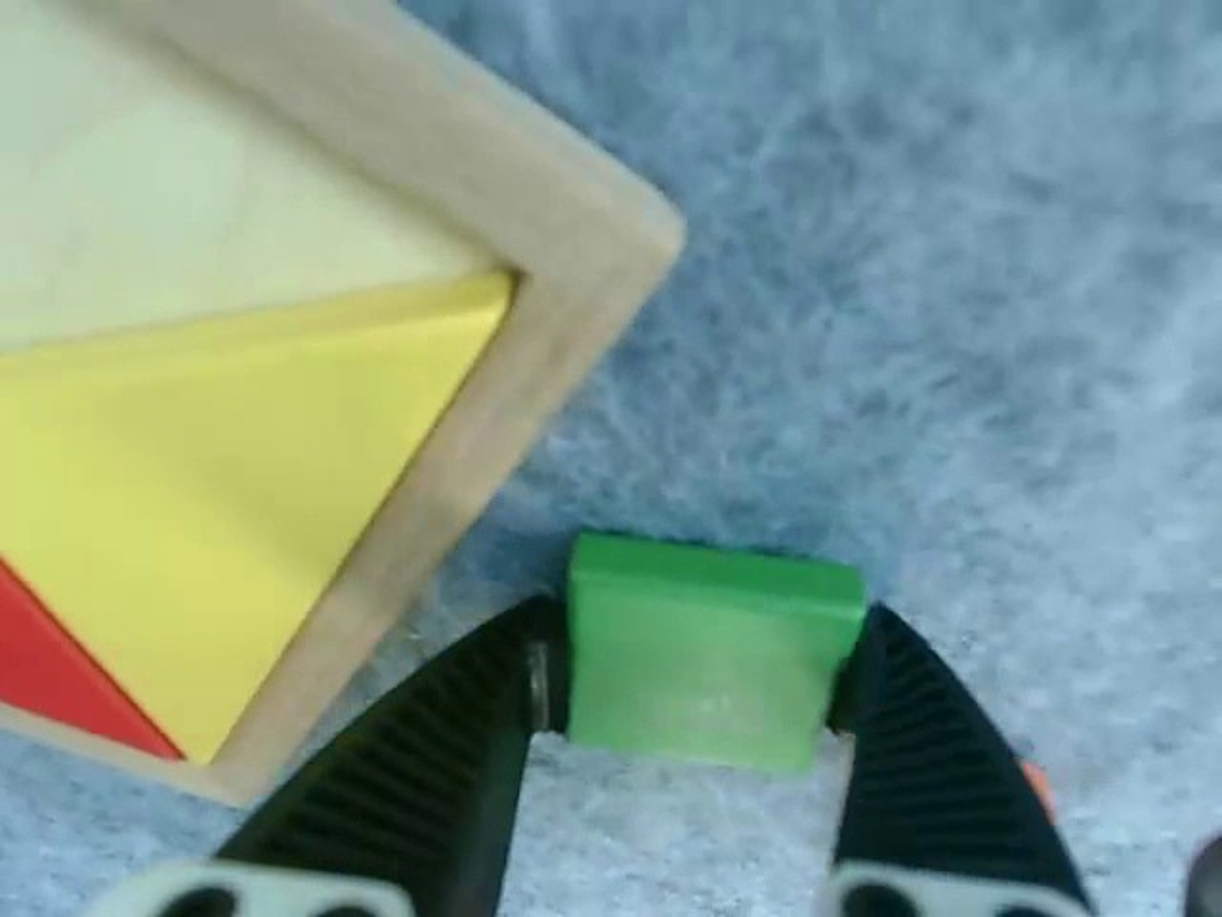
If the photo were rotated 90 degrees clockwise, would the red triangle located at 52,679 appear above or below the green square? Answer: above
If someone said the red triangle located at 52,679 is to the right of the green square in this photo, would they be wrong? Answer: yes
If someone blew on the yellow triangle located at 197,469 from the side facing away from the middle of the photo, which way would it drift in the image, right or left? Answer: right
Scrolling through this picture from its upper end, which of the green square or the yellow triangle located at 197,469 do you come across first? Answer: the yellow triangle
